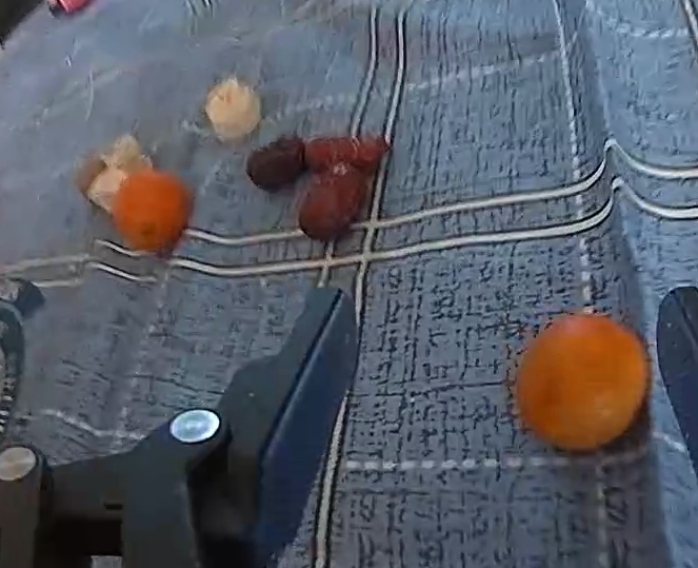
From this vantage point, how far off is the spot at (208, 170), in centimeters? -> 28.7 cm
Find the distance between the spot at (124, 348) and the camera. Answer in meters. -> 0.245 m
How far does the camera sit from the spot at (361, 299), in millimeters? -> 207 mm
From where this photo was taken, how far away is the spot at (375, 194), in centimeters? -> 23.1 cm
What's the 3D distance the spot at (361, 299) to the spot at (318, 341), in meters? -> 0.104 m
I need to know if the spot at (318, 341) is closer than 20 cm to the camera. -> yes
